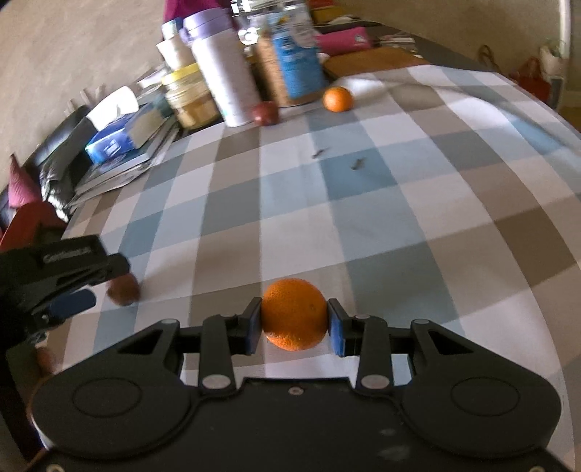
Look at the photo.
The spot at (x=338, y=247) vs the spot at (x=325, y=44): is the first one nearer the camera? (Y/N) Y
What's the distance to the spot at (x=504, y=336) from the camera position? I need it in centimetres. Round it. 12 cm
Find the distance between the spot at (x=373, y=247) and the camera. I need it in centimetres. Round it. 19 cm
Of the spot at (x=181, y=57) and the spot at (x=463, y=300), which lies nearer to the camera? the spot at (x=463, y=300)
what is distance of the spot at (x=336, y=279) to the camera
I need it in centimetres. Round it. 19 cm
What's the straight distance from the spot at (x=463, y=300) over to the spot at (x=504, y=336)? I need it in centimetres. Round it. 4 cm
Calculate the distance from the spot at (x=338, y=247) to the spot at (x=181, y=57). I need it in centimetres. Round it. 46 cm
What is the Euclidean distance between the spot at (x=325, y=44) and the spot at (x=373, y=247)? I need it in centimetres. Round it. 49 cm
